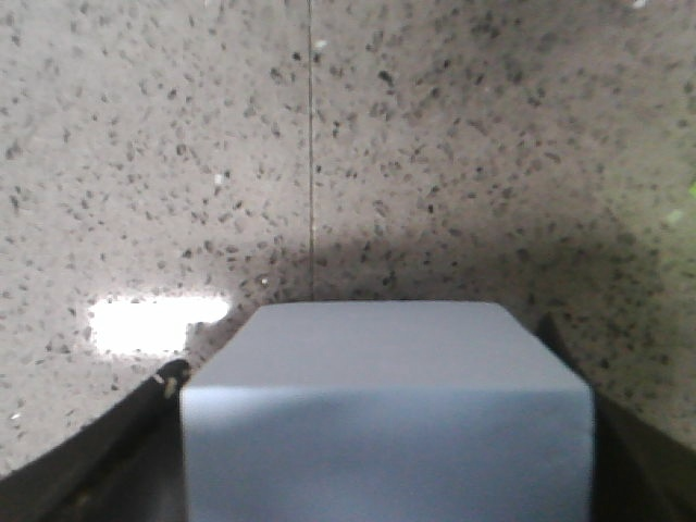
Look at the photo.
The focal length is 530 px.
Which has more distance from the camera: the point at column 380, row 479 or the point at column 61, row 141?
the point at column 61, row 141

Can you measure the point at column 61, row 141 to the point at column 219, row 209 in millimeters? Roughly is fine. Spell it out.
forty-three millimetres

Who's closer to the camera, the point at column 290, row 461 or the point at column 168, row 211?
the point at column 290, row 461

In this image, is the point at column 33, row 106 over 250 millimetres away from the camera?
no

